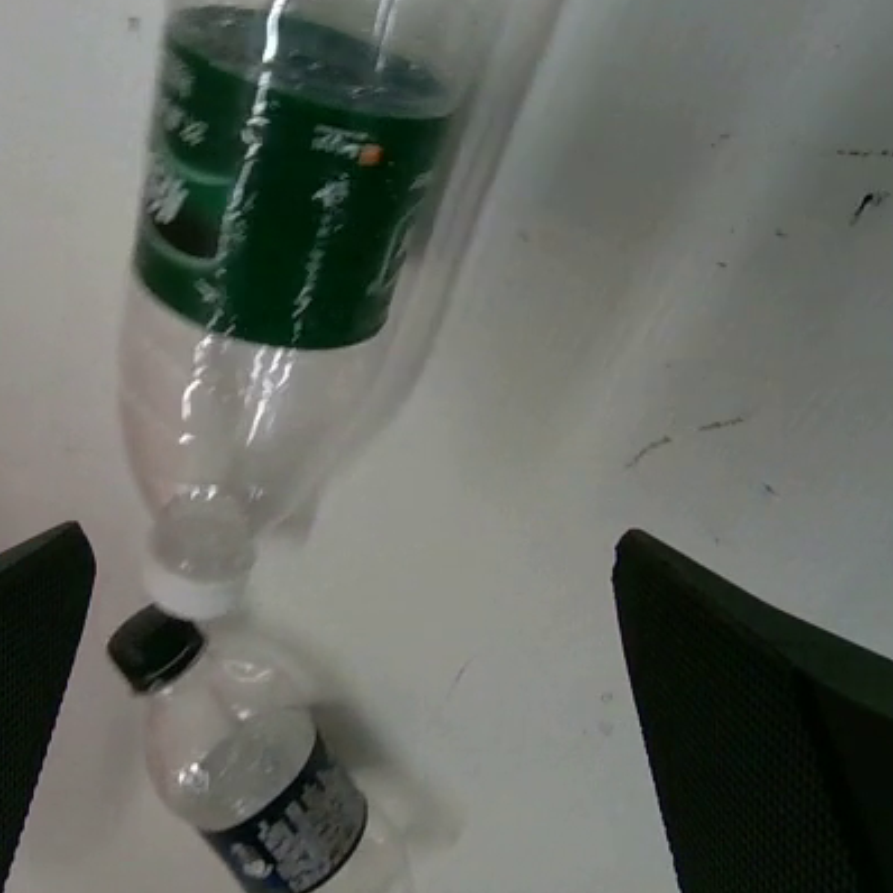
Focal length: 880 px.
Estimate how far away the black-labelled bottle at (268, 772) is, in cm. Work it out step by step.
Actual size ≈ 5.2 cm
Edges: (194, 824), (320, 737)
Apparent size = sqrt((320 - 194)^2 + (824 - 737)^2) = 153 px
Distance from the camera = focal length * actual size / apparent size = 880 * 5.2 / 153 = 29.9 cm
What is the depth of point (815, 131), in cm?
20.0
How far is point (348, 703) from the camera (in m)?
0.338
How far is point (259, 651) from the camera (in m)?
0.333
